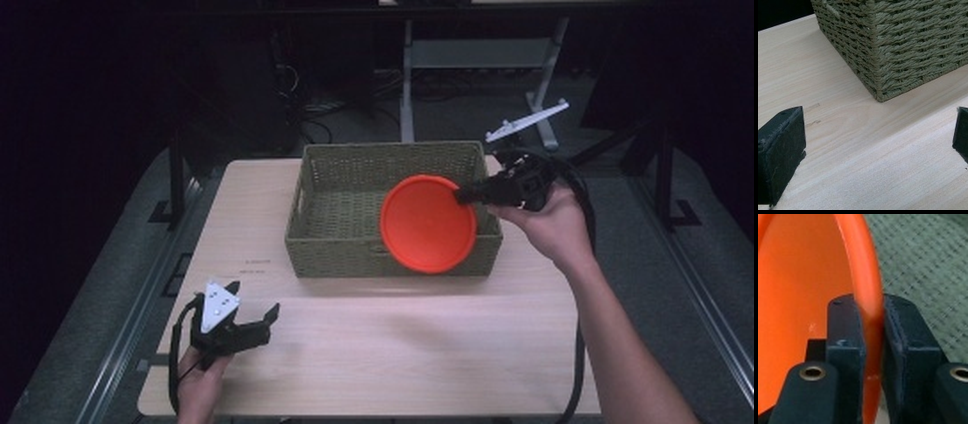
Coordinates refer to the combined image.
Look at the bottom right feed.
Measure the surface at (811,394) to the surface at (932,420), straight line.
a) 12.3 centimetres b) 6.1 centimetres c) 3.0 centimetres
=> c)
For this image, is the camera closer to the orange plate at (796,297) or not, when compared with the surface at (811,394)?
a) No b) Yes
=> a)
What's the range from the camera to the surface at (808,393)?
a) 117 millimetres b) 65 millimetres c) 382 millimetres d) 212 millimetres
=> b)
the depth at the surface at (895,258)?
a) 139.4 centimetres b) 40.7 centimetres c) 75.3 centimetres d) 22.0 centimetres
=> b)
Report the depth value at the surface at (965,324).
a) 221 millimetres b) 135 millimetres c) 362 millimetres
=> c)
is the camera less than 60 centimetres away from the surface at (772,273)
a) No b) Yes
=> b)
